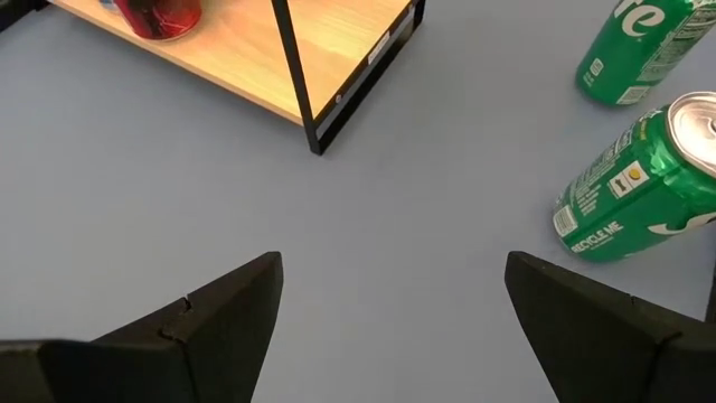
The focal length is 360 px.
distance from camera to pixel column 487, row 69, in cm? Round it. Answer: 35
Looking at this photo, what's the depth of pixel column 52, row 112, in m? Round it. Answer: 0.34
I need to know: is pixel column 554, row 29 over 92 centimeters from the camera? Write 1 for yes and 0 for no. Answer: 0
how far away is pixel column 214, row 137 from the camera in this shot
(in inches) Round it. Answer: 13
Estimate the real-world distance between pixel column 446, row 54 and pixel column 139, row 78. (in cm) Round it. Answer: 31
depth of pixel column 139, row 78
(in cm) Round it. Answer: 35
